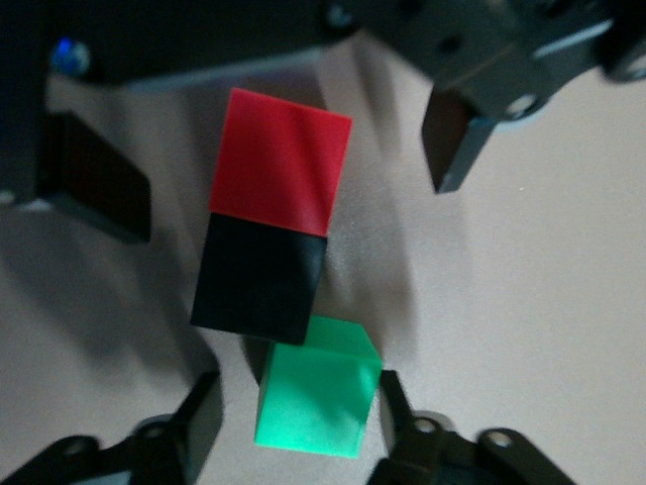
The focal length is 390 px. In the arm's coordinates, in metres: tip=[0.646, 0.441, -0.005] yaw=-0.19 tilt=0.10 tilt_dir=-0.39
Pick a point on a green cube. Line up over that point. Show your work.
Green cube: pixel (318, 394)
Where the gripper would land: (299, 386)
Gap right in the image: about 0.005 m
Gap up in the image: about 0.015 m (measured in the arm's xy plane; from this camera angle, the point appears below the landing spot)
Image right, in the arm's axes = (cos(yaw), sin(yaw)) = (cos(-0.19), sin(-0.19)) = (0.982, -0.189)
Image up, in the arm's axes = (-sin(yaw), cos(yaw)) = (0.189, 0.982)
Move = gap right * image right + gap up * image up = 0.005 * (0.982, -0.189) + 0.015 * (0.189, 0.982) = (0.008, 0.014) m
Goal = tip + move = (0.646, 0.441) + (0.008, 0.014) = (0.654, 0.455) m
Distance to move = sqrt(0.008^2 + 0.014^2) = 0.016 m
Lined up before moving (within 0.02 m)? 0.016 < 0.02, so yes
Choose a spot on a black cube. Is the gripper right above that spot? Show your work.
Black cube: pixel (257, 278)
Where the gripper would land: (299, 386)
Gap right in the image: about -0.013 m
Gap up in the image: about 0.055 m
Image right, in the arm's axes = (cos(yaw), sin(yaw)) = (cos(-0.19), sin(-0.19)) = (0.982, -0.189)
Image up, in the arm's axes = (-sin(yaw), cos(yaw)) = (0.189, 0.982)
Move = gap right * image right + gap up * image up = -0.013 * (0.982, -0.189) + 0.055 * (0.189, 0.982) = (-0.002, 0.056) m
Goal = tip + move = (0.646, 0.441) + (-0.002, 0.056) = (0.644, 0.497) m
Distance to move = sqrt((-0.002)^2 + 0.056^2) = 0.056 m
Lined up (within 0.02 m)? 0.056 >= 0.02, so no
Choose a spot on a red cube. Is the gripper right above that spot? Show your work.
Red cube: pixel (281, 163)
Where the gripper would land: (299, 386)
Gap right in the image: about -0.005 m
Gap up in the image: about 0.089 m
Image right, in the arm's axes = (cos(yaw), sin(yaw)) = (cos(-0.19), sin(-0.19)) = (0.982, -0.189)
Image up, in the arm's axes = (-sin(yaw), cos(yaw)) = (0.189, 0.982)
Move = gap right * image right + gap up * image up = -0.005 * (0.982, -0.189) + 0.089 * (0.189, 0.982) = (0.012, 0.088) m
Goal = tip + move = (0.646, 0.441) + (0.012, 0.088) = (0.658, 0.529) m
Distance to move = sqrt(0.012^2 + 0.088^2) = 0.089 m
Lined up (within 0.02 m)? 0.089 >= 0.02, so no
